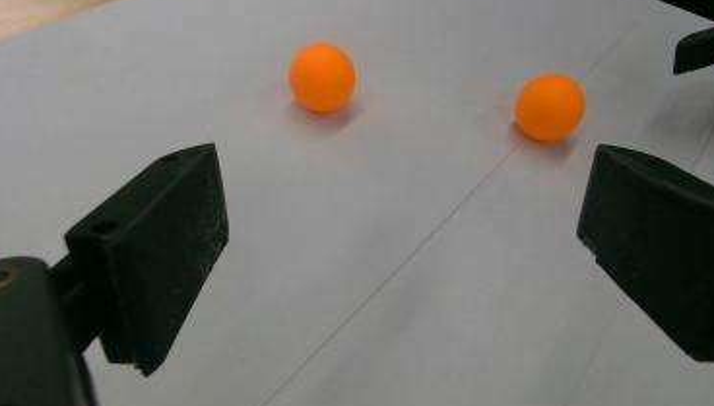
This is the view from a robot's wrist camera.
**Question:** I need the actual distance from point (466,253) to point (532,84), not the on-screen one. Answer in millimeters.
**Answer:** The Euclidean distance from point (466,253) to point (532,84) measures 114mm.

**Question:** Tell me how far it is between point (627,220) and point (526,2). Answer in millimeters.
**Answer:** Measured in 3D, the distance from point (627,220) to point (526,2) is 361mm.

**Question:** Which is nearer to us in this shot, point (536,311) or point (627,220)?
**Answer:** Measured from the camera, the closer of point (536,311) and point (627,220) is point (627,220).

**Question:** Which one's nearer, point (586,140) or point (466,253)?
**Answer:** The nearer to the camera, of point (586,140) and point (466,253), is point (466,253).

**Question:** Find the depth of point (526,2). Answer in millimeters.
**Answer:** Relative to the camera, point (526,2) sits at a depth of 374mm.

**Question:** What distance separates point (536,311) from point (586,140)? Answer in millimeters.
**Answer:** The actual distance between point (536,311) and point (586,140) is close to 136mm.

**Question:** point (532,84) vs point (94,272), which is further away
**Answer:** Ranking point (532,84) and point (94,272) by depth, the farther comes out as point (532,84).

